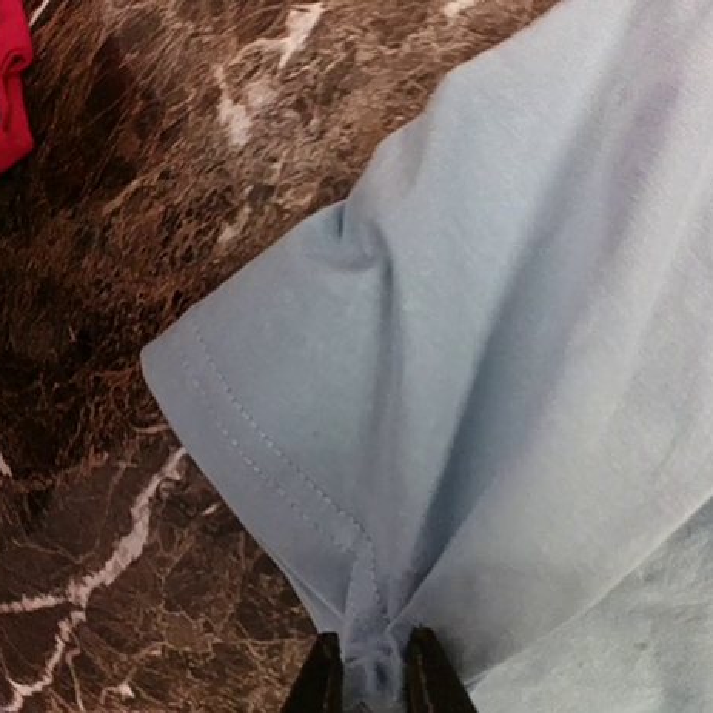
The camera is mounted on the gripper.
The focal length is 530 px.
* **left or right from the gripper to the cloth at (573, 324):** Right
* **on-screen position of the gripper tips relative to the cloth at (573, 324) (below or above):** Below
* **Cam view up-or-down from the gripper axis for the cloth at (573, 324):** Up
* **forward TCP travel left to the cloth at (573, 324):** 21 mm
